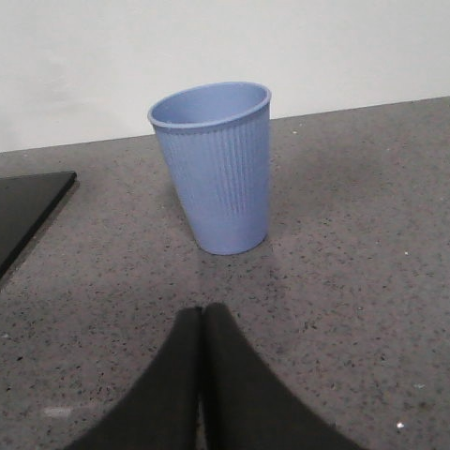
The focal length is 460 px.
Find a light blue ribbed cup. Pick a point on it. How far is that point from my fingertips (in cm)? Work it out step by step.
Where the fingertips would meet: at (207, 339), depth ≈ 11.7 cm
Light blue ribbed cup: at (217, 169), depth ≈ 28.3 cm
Ahead = object depth - fingertip depth = 28.3 - 11.7 = 16.6 cm
Right of the fingertips ≈ 0.7 cm
Down from the fingertips ≈ -6.0 cm
Distance = √(ahead² + right² + down²) = √(16.6² + 0.7² + (-6.0)²) = 17.7 cm
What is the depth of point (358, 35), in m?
0.489
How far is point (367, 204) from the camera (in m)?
0.358
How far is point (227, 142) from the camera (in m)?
0.273
